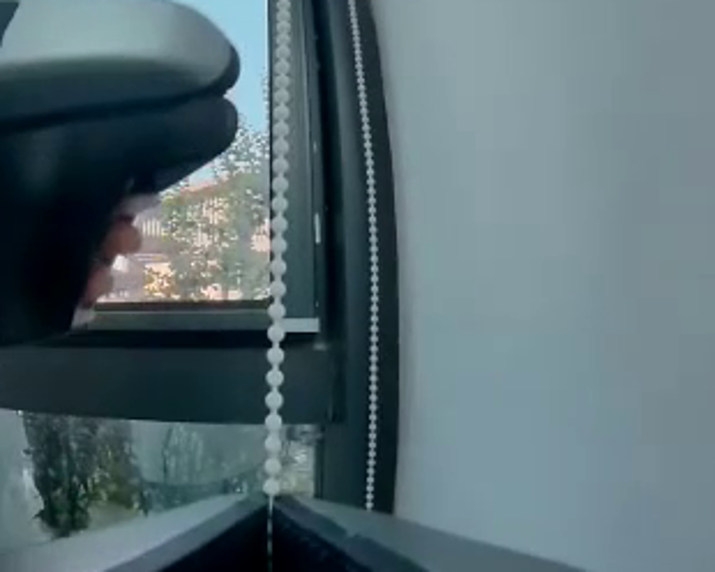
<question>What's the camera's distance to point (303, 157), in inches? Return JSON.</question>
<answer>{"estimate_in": 10.4}</answer>
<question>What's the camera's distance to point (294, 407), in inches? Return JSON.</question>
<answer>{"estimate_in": 10.1}</answer>
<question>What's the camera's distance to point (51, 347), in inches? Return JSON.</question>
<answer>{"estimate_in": 8.5}</answer>
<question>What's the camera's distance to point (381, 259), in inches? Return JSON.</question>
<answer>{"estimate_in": 8.9}</answer>
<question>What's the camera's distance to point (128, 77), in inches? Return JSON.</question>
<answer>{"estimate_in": 2.6}</answer>
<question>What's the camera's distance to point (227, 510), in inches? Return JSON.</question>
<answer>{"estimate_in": 3.1}</answer>
